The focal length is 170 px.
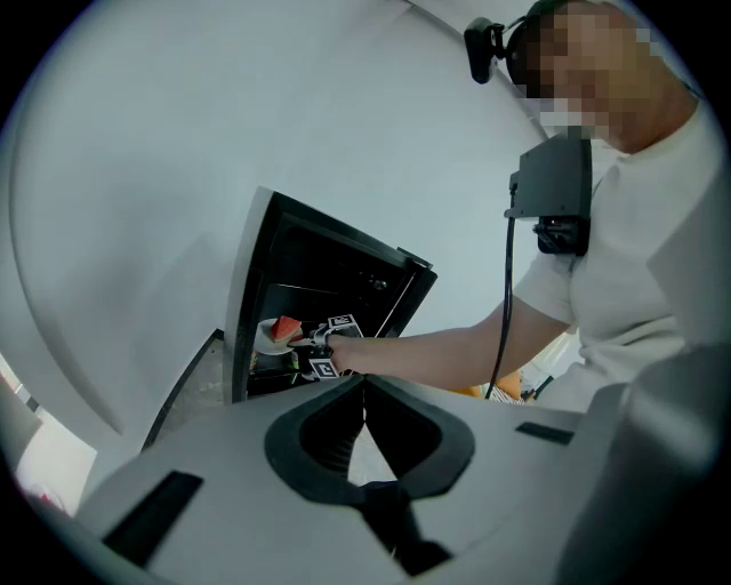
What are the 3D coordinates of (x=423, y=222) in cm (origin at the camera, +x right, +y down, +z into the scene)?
(36.0, -44.2, 100.5)

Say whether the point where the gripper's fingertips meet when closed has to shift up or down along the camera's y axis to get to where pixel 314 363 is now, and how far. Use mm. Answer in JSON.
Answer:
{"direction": "down", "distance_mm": 90}

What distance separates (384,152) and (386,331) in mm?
909

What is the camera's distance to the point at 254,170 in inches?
25.51

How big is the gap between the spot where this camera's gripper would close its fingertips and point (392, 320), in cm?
37.1

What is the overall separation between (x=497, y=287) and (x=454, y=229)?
0.848 m

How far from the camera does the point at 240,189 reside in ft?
2.182

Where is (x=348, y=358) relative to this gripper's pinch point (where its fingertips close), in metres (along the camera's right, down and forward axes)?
(-0.041, 0.076, 0.216)

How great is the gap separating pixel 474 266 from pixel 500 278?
422 millimetres

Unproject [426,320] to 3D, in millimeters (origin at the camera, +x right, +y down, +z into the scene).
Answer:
(516, 236, 1401)

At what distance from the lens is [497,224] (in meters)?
1.125

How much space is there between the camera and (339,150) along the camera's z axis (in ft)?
2.355

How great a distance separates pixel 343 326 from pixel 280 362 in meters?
0.457

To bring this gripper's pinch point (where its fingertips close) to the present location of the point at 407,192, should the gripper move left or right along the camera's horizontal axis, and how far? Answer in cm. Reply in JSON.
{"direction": "right", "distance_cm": 23.2}

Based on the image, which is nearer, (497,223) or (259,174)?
(259,174)

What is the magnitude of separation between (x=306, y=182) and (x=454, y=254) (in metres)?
1.064

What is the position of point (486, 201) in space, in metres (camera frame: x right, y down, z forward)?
(0.879, -0.666, 1.023)

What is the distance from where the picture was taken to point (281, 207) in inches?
7.70

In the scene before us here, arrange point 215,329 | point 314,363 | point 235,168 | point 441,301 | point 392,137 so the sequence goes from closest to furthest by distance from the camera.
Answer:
point 314,363
point 235,168
point 392,137
point 215,329
point 441,301

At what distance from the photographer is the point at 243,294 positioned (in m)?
0.228

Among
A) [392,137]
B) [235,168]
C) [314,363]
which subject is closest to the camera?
[314,363]

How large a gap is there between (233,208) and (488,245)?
1.729 meters

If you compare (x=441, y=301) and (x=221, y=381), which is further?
(x=441, y=301)

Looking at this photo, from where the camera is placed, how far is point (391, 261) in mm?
395

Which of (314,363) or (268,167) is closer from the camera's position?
(314,363)

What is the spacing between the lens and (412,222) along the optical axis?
99.1 centimetres

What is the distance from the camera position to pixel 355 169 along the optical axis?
0.784 metres
